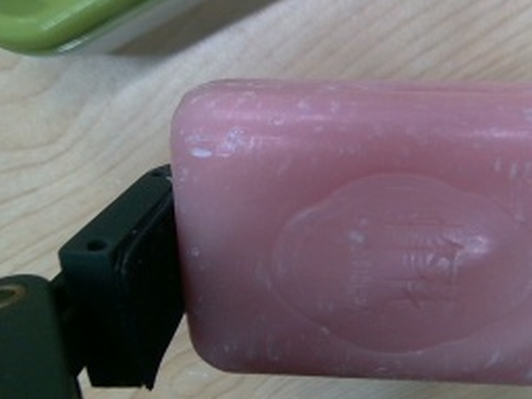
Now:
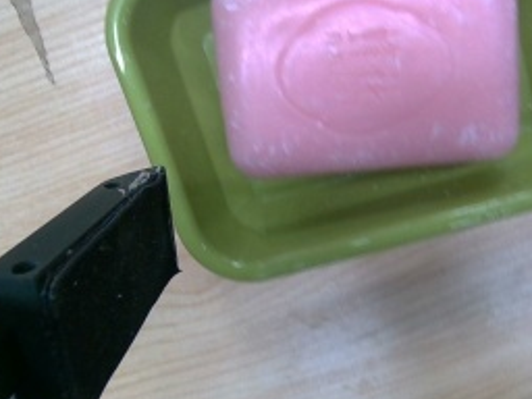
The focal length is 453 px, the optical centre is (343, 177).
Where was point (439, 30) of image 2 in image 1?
moved
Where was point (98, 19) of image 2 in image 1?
out of view
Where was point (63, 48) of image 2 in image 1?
out of view
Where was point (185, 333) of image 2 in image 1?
[52, 197]
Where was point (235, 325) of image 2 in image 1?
[106, 174]
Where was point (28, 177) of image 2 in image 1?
out of view
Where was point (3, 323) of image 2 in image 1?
on the gripper
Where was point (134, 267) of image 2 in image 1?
on the gripper
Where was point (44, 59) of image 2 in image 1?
out of view
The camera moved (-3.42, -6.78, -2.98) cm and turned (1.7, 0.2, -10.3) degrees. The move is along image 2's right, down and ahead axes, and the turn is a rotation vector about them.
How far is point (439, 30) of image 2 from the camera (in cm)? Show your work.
Same point in image 1: it moved, so can't triangulate
Estimated depth ≈ 10.5 cm
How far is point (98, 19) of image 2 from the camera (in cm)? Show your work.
Same point in image 1: out of view, so can't triangulate
Estimated depth ≈ 15.4 cm
